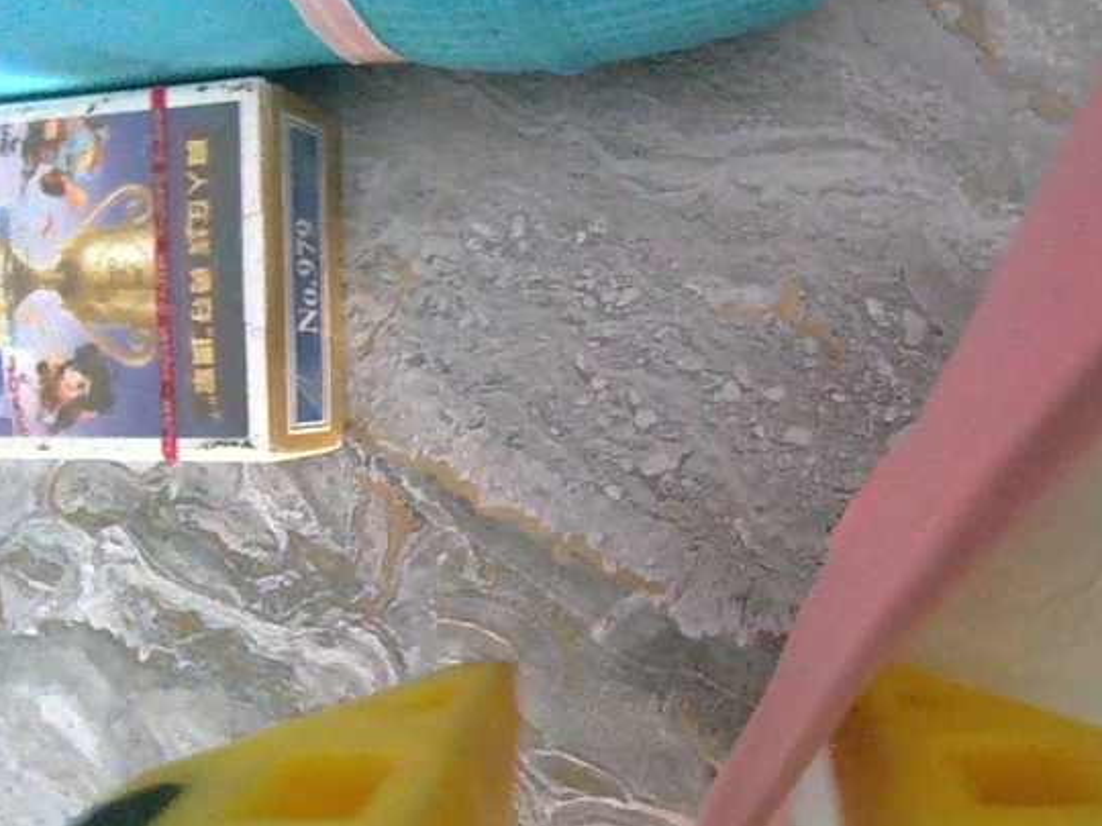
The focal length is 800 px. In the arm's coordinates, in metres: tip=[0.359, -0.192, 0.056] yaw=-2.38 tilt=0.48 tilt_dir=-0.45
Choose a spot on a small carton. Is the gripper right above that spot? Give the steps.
Small carton: at (170, 217)
Going straight down, the gripper lands at: (711, 619)
Error right in the image ≈ -0.084 m
Error up in the image ≈ 0.065 m
Image right, in the arm's axes = (cos(yaw), sin(yaw)) = (cos(-2.38), sin(-2.38)) = (-0.724, -0.690)
Image up, in the arm's axes = (-sin(yaw), cos(yaw)) = (0.690, -0.724)
Move = error right × image right + error up × image up = -0.084 × (-0.724, -0.690) + 0.065 × (0.690, -0.724) = (0.106, 0.011) m
Target = tip + move = (0.359, -0.192) + (0.106, 0.011) = (0.465, -0.181) m
Distance to move = √(0.106² + 0.011²) = 0.107 m
Lined up (within 0.02 m)? 0.107 ≥ 0.02, so no
